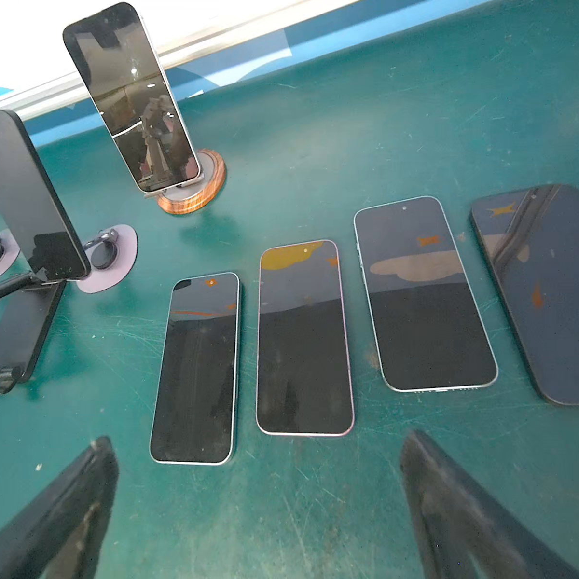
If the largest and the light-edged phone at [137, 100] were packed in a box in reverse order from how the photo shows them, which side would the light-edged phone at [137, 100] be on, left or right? Right.
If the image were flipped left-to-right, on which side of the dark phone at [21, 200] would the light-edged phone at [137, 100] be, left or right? Left.
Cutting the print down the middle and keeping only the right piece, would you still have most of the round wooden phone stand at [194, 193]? No.
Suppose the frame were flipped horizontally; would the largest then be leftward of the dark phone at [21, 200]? Yes.
